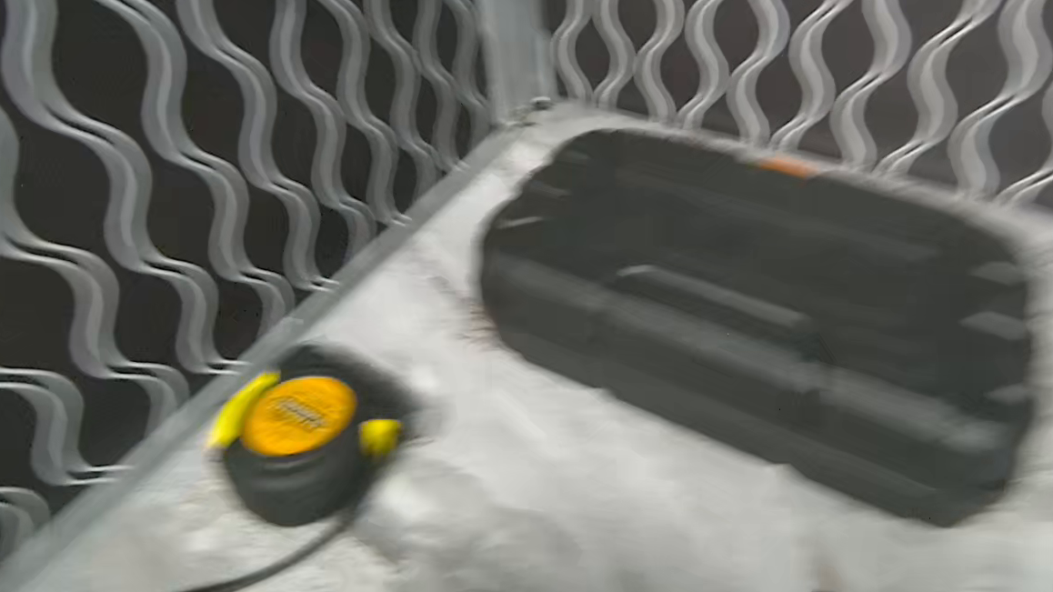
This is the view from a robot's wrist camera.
1. What is the depth value of the black case at (807,316)? Give it in centimeters. Round it.
That's 26 centimeters.
2. Measure the black case at (807,316) for me, longest side. Give it in centimeters. Round it.
It's about 24 centimeters long.
